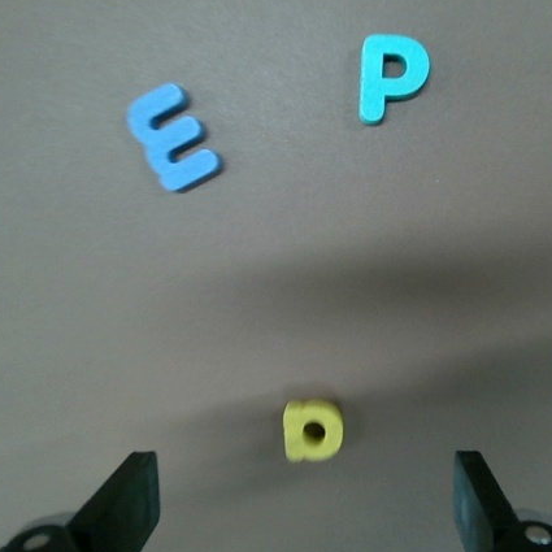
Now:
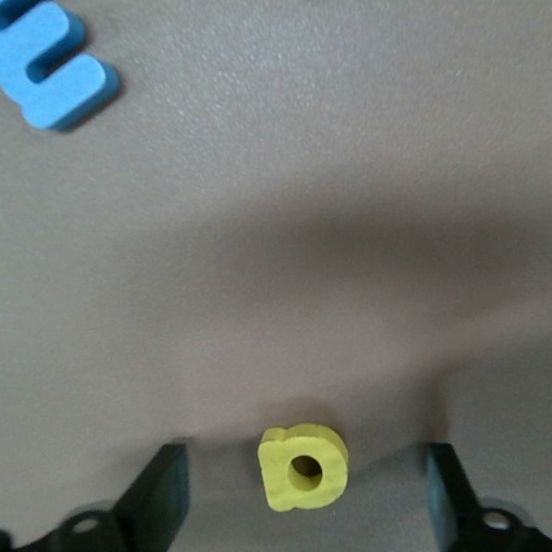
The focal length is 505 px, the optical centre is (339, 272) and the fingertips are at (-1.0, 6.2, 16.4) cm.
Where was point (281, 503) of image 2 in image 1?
[294, 455]
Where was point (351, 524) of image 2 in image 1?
[342, 473]
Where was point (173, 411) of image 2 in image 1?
[224, 385]
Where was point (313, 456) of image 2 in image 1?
[320, 422]
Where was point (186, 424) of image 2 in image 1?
[232, 394]
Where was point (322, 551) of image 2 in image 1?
[320, 493]
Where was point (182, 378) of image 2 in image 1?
[234, 362]
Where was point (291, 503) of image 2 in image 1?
[302, 455]
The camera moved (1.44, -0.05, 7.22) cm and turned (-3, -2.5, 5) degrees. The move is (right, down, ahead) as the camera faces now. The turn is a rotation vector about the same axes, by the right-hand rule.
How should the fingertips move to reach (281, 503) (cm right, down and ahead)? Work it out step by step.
Same point in image 1: (294, 455)
Lens distortion: small
With the camera's turn undone = (294, 455) rotated by (3, 2.5, -5) degrees = (331, 427)
Parallax in y = 427 - 503 = -76 px
Pixels from centre = 427 - 272 = 155 px
Depth = (focal length * move down - pixels from centre * move ahead) / parallax = (505 * (-0.05) - 155 * 7.22) / (-76) = (-25.25 - 1119.1) / (-76) = -1144.35 / (-76) = 15.1 cm
Right of the camera = (x - centre x) * depth / focal length = (281 - 339) * 15.1 / 505 = -1.7 cm
Down from the camera = (y - centre y) * depth / focal length = (503 - 272) * 15.1 / 505 = 6.9 cm
Offset = (right, down, depth) - fingertips = (-1.7, 6.9, 15.1) - (-1.0, 6.2, 16.4) = (-0.7, 0.7, -1.3) cm
Is that point where the fingertips would close? yes
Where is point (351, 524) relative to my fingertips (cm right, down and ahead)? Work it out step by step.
Same point in image 1: (342, 473)
Lens distortion: small
With the camera's turn undone = (342, 473) rotated by (3, 2.5, -5) degrees = (380, 441)
Parallax in y = 441 - 524 = -83 px
Pixels from centre = 441 - 272 = 169 px
Depth = (focal length * move down - pixels from centre * move ahead) / parallax = (505 * (-0.05) - 169 * 7.22) / (-83) = (-25.25 - 1220.18) / (-83) = -1245.43 / (-83) = 15.0 cm
Right of the camera = (x - centre x) * depth / focal length = (351 - 339) * 15.0 / 505 = 0.4 cm
Down from the camera = (y - centre y) * depth / focal length = (524 - 272) * 15.0 / 505 = 7.5 cm
Offset = (right, down, depth) - fingertips = (0.4, 7.5, 15.0) - (-1.0, 6.2, 16.4) = (1.4, 1.3, -1.4) cm
Is that point where the fingertips would close? maybe
